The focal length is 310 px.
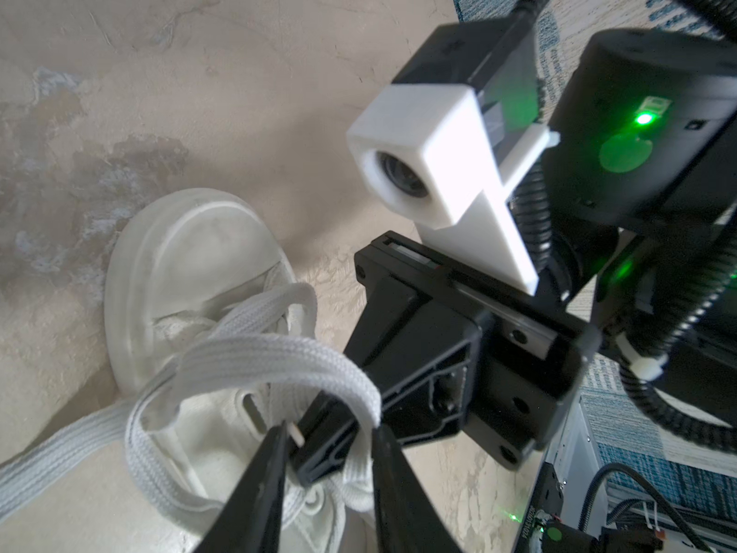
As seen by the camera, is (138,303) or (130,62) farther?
(130,62)

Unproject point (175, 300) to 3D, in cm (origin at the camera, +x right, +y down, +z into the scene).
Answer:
(-8.5, 1.0, 12.7)

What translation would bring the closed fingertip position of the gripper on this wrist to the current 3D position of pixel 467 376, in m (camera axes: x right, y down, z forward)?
(0.051, -0.011, 0.034)

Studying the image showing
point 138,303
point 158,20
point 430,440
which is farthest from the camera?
point 158,20

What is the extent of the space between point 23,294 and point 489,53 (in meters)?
0.200

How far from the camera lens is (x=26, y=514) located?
11.9 cm

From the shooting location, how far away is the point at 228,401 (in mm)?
134

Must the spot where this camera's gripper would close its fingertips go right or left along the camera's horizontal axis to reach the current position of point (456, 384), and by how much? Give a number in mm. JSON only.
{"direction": "right", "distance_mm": 48}

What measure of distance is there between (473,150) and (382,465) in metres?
0.077

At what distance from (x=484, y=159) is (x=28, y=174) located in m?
0.196

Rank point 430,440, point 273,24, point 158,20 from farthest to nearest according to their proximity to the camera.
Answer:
point 273,24 > point 158,20 > point 430,440

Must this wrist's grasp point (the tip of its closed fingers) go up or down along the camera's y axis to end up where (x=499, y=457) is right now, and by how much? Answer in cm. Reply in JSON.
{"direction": "down", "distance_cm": 2.5}

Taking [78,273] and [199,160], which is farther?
[199,160]

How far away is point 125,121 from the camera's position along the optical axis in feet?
0.511

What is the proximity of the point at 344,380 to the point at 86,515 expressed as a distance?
0.148 metres

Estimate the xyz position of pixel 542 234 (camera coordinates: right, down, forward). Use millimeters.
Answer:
(63, -15, 123)

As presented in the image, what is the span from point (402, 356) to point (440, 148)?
2.81 inches

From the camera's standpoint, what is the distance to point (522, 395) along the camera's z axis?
0.129 m

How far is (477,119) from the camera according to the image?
0.078 metres

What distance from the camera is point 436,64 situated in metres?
0.084

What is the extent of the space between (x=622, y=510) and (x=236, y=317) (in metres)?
0.897

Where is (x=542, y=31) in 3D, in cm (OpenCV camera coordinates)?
(25.0, -33.4, 47.7)

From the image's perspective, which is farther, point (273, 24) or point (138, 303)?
point (273, 24)

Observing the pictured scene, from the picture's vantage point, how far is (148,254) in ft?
0.405

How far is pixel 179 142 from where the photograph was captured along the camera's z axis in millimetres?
176

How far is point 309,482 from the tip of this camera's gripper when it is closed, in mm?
35

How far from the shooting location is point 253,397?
13.5cm
